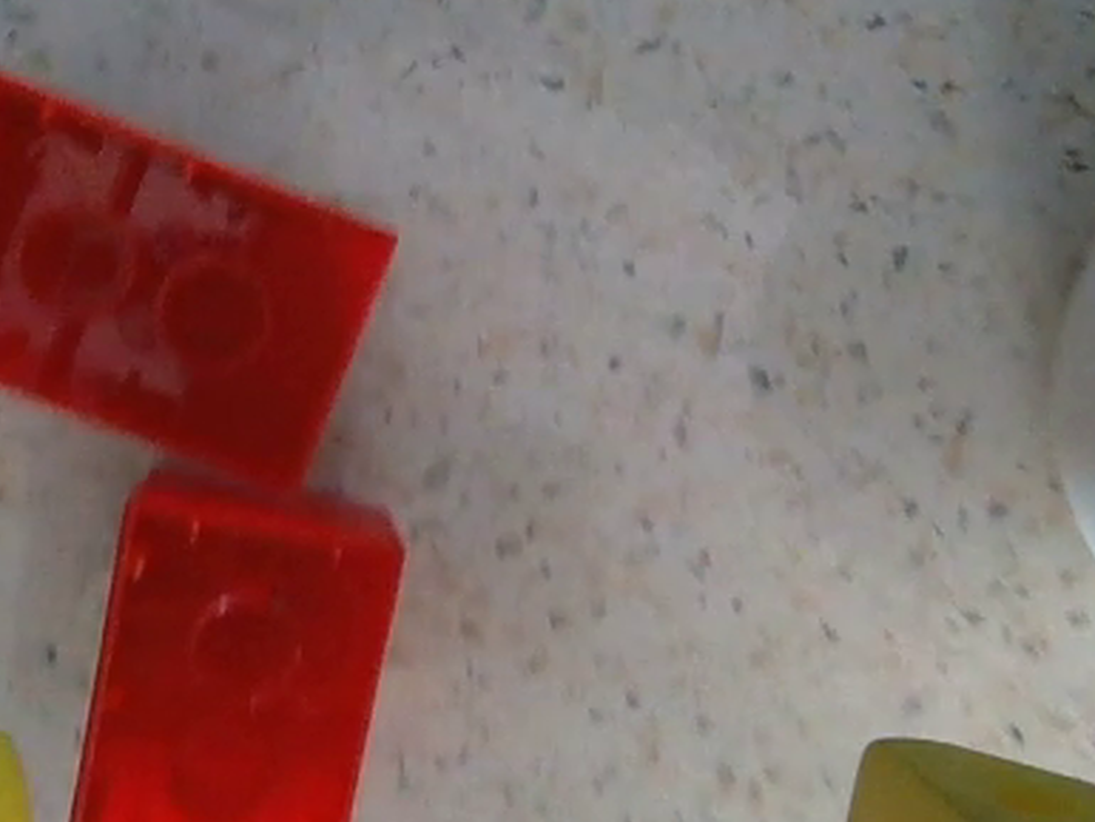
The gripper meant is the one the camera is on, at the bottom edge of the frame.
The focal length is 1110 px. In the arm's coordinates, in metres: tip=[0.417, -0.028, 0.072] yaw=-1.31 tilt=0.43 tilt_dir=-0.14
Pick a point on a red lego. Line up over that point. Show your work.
Red lego: at (254, 604)
Spot straight below the gripper: (385, 662)
Gap right in the image ≈ -0.014 m
Gap up in the image ≈ 0.008 m
Image right, in the arm's axes = (cos(yaw), sin(yaw)) = (cos(-1.31), sin(-1.31)) = (0.258, -0.966)
Image up, in the arm's axes = (-sin(yaw), cos(yaw)) = (0.966, 0.258)
Move = gap right × image right + gap up × image up = -0.014 × (0.258, -0.966) + 0.008 × (0.966, 0.258) = (0.004, 0.016) m
Goal = tip + move = (0.417, -0.028) + (0.004, 0.016) = (0.421, -0.012) m
Length of the move = √(0.004² + 0.016²) = 0.016 m
Already lined up (within 0.02 m)? 0.016 < 0.02, so yes
